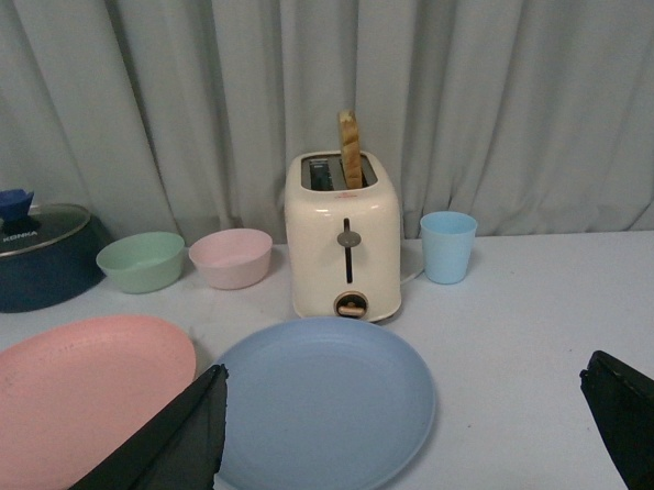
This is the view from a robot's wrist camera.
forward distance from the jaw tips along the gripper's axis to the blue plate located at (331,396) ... 24.1 cm.
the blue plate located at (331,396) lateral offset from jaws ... 3.0 cm left.
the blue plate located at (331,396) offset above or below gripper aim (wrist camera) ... 26.2 cm down.
